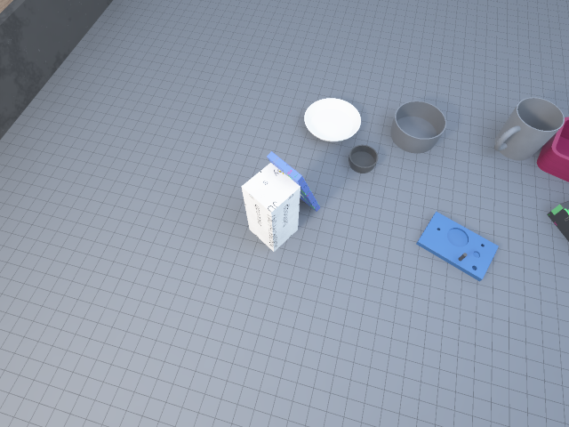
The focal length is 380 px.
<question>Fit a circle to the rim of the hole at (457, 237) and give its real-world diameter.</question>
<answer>0.033 m</answer>
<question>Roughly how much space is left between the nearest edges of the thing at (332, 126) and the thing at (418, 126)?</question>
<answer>0.055 m</answer>
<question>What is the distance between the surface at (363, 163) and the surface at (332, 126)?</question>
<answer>0.096 m</answer>
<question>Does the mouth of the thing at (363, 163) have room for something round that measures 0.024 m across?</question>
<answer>yes</answer>
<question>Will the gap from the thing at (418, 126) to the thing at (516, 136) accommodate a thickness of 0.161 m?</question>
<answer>no</answer>
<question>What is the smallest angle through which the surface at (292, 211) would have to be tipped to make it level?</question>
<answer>90°</answer>
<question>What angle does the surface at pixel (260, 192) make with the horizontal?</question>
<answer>0°</answer>
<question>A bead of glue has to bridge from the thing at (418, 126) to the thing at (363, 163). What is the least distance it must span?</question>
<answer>0.050 m</answer>
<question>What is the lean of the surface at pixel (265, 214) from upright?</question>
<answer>0°</answer>
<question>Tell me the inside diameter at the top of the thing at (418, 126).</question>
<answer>0.084 m</answer>
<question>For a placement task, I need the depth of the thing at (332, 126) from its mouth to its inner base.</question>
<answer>0.015 m</answer>
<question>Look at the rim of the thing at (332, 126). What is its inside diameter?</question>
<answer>0.099 m</answer>
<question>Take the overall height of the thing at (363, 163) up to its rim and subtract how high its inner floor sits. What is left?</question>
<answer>0.015 m</answer>
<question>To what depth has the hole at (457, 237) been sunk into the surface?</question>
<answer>0.004 m</answer>
